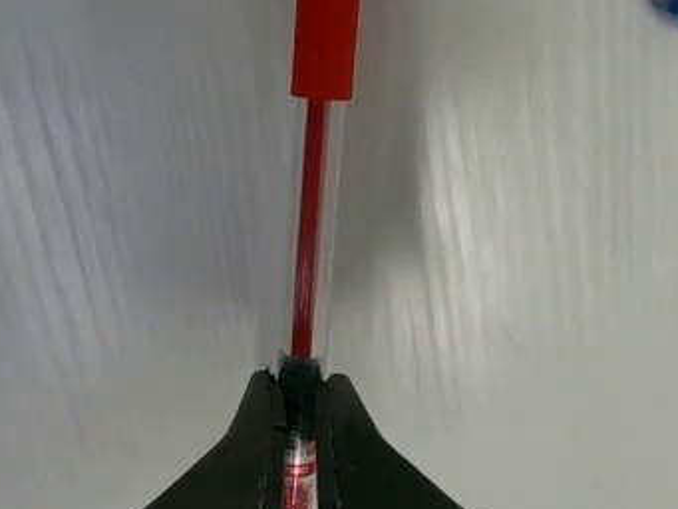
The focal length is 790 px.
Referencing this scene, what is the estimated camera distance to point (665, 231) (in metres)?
0.161

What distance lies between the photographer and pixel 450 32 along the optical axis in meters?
0.145

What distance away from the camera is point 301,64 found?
0.119 meters

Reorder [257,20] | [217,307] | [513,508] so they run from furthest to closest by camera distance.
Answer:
[513,508] > [217,307] > [257,20]

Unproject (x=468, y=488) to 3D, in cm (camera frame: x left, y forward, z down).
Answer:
(-3.1, 18.6, 5.6)

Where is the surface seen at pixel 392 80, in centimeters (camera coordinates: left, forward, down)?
(-1.0, 14.7, -3.2)

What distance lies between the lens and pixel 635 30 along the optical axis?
145mm

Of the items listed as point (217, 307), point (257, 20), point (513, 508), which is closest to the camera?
point (257, 20)

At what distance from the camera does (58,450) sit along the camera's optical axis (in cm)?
17.9

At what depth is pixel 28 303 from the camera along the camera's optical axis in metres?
0.164

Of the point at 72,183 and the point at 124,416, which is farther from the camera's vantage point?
the point at 124,416

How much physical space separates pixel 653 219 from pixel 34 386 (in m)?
0.137

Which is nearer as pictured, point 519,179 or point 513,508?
point 519,179

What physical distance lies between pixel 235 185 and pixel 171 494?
7.8 cm

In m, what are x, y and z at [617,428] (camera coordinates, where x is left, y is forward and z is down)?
(-0.064, 0.180, 0.040)

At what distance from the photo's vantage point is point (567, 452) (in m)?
0.183

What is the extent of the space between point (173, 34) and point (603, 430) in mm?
127

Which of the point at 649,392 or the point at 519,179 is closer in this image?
the point at 519,179

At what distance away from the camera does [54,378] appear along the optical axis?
171 mm

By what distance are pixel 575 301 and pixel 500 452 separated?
4.1 centimetres

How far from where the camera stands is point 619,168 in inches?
6.12

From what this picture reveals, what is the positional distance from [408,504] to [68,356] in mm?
108

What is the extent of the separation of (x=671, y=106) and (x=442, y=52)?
1.79 inches
